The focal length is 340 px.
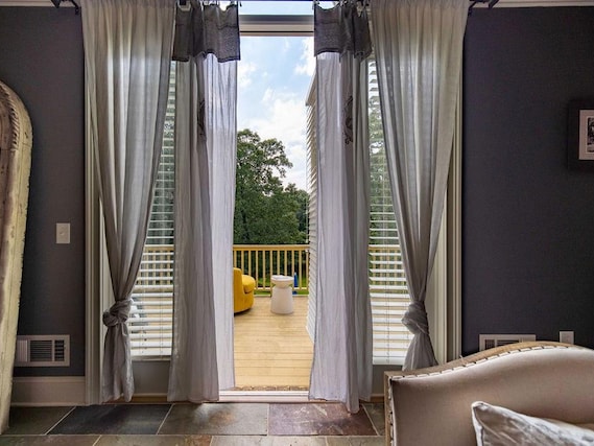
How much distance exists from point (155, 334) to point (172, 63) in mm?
1691

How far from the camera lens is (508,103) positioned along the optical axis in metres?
2.09

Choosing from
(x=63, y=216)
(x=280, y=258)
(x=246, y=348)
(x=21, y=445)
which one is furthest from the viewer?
(x=280, y=258)

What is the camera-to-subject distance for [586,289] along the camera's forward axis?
210 cm

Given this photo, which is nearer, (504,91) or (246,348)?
(504,91)

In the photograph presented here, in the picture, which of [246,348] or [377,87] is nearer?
[377,87]

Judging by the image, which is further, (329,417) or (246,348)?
(246,348)

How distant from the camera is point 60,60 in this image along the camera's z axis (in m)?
2.04

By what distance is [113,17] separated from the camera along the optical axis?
1.88m

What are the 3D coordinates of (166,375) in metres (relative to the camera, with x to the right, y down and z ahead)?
(-0.83, 0.97, 2.12)

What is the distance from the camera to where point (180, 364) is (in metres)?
1.94

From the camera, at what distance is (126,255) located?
1903 millimetres

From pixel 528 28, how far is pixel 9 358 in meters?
3.61

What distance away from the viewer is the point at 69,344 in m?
2.04

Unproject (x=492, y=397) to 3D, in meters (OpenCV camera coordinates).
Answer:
(0.59, 0.53, 1.03)

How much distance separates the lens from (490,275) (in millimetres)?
2093

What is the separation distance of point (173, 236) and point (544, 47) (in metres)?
2.53

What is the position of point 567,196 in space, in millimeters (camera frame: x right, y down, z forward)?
(1662, -160, 2090)

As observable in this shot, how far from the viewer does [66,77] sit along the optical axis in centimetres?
204

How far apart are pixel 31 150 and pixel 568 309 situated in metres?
3.43

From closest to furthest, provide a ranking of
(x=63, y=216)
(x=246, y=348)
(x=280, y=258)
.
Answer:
1. (x=63, y=216)
2. (x=246, y=348)
3. (x=280, y=258)

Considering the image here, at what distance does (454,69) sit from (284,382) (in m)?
2.28

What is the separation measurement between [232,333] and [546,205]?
208 cm
